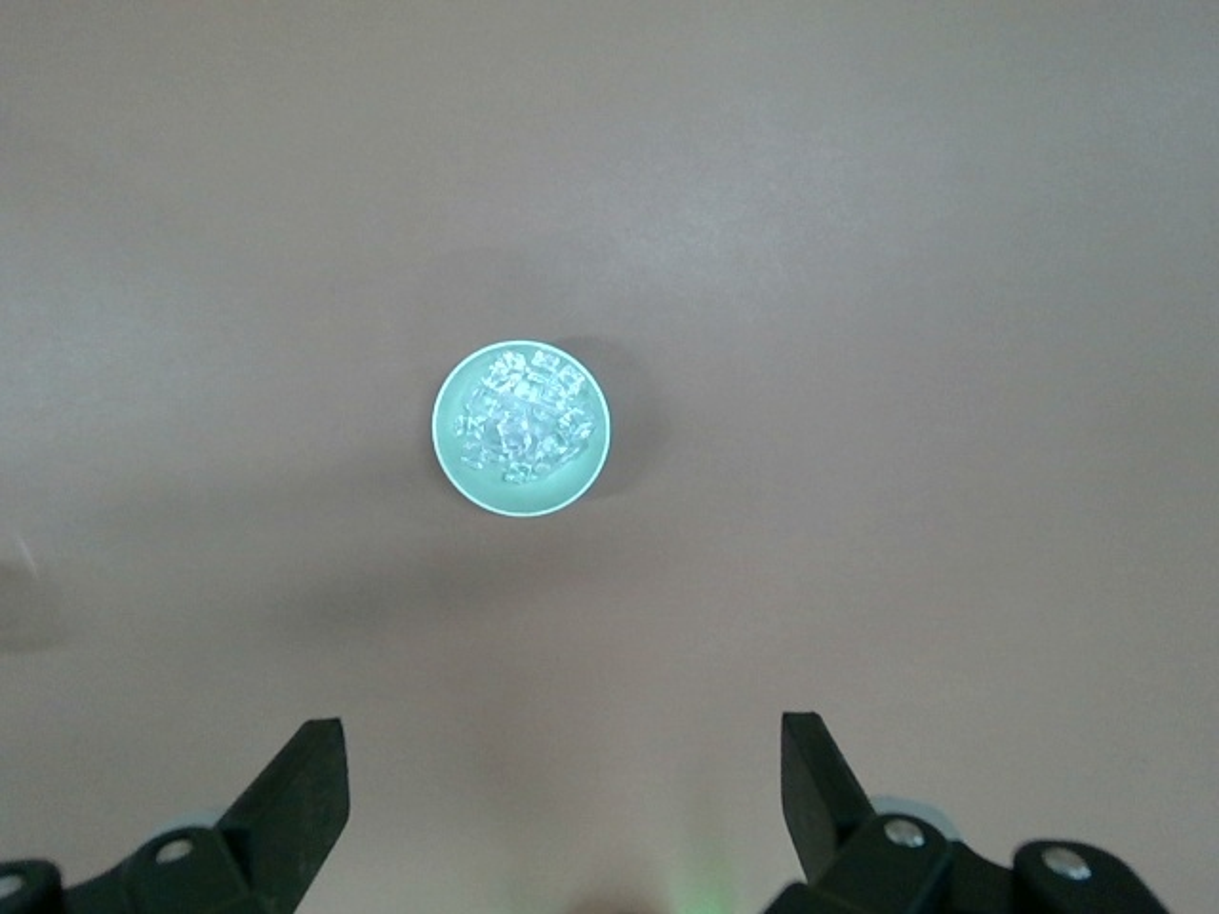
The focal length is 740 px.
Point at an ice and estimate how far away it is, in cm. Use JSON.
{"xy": [524, 417], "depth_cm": 58.3}
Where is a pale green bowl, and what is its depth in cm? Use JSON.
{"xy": [459, 467], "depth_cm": 57.9}
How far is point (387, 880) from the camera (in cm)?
69.2
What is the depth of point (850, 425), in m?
0.611
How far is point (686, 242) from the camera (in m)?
0.583
